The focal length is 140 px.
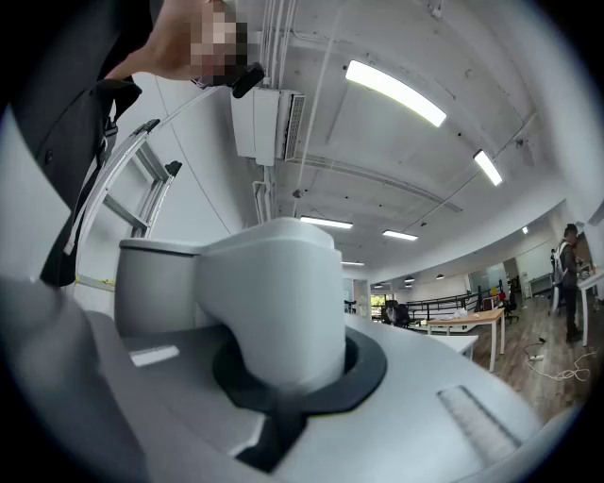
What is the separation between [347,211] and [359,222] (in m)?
0.703

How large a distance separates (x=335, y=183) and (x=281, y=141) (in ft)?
5.169

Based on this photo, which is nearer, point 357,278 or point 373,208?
point 373,208

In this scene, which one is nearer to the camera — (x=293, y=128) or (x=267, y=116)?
(x=267, y=116)

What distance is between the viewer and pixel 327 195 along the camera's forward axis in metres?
3.120

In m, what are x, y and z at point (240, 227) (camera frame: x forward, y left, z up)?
(2.574, 1.256, 0.192)

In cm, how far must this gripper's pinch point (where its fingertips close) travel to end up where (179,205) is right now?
132.8

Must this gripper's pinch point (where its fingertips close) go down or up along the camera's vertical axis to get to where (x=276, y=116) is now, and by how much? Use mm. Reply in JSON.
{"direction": "up", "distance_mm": 1215}

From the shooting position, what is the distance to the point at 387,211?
342.7 centimetres

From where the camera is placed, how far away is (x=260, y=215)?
254.7 centimetres

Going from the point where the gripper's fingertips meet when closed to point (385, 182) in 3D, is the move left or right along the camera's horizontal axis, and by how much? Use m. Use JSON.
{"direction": "right", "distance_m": 1.474}

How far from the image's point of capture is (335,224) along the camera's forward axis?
9.170 feet

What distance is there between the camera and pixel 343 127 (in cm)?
161.0

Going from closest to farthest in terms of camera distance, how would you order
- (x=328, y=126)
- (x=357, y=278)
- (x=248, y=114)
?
1. (x=248, y=114)
2. (x=328, y=126)
3. (x=357, y=278)

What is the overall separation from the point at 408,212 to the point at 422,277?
4.571 meters

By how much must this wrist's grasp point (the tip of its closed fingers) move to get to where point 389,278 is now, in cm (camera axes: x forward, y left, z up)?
(514.5, -342.0, -162.8)

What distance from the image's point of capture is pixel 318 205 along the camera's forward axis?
3486mm

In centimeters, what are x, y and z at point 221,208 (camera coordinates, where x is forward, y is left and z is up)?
(169.7, 111.5, 39.3)

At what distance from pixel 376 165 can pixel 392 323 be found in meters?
3.135

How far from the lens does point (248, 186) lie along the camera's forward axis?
2773 mm

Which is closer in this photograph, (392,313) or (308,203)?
(392,313)

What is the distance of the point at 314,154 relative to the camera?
203.4 cm

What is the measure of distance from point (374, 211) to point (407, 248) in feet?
7.839

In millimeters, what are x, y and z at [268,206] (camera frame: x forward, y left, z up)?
(2321, 630, 534)

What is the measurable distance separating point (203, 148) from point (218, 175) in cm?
43.2

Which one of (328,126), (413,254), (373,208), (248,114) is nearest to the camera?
(248,114)

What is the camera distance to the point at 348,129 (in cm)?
162.7
